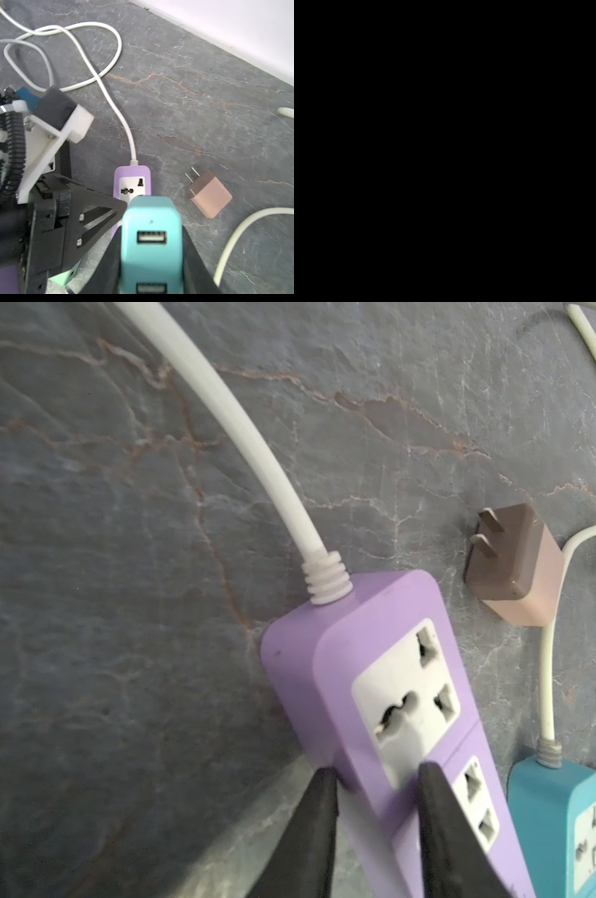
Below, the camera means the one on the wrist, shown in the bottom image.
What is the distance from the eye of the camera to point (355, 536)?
0.395ft

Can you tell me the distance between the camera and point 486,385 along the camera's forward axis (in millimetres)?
158

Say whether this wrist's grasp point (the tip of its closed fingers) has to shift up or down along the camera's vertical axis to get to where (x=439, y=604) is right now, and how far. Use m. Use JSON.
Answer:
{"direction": "up", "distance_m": 0.048}

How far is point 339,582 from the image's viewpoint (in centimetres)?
9.4

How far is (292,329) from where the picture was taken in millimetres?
110

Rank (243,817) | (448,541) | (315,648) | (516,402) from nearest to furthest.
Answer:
1. (315,648)
2. (243,817)
3. (448,541)
4. (516,402)

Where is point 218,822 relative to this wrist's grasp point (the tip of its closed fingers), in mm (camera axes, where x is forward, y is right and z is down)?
(7, -40, 7)

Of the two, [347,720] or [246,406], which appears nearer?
[347,720]

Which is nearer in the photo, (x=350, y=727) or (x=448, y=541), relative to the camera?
(x=350, y=727)

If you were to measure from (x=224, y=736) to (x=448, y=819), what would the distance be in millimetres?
62

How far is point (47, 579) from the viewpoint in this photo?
85 mm

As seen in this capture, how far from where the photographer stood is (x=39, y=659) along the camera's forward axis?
0.276ft

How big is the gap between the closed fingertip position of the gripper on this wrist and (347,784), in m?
0.007

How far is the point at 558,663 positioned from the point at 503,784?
8.7cm

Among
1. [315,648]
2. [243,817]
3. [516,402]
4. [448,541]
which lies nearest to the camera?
[315,648]

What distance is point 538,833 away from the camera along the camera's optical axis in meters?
0.147

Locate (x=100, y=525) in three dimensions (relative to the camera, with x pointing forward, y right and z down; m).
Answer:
(0.089, -0.044, -0.016)

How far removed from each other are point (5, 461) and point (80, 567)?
23 mm

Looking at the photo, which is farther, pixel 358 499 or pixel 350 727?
pixel 358 499

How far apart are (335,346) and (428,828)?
0.460ft

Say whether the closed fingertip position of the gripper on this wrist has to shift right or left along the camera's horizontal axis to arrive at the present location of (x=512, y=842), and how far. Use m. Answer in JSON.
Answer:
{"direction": "right", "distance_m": 0.061}

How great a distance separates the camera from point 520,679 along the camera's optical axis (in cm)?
17.1

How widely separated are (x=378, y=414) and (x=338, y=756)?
0.114 metres

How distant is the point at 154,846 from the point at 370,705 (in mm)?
62

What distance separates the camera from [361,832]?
3.89 inches

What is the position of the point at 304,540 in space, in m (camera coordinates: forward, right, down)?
(0.096, 0.003, -0.016)

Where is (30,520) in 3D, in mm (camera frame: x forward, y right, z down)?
(84, -54, -16)
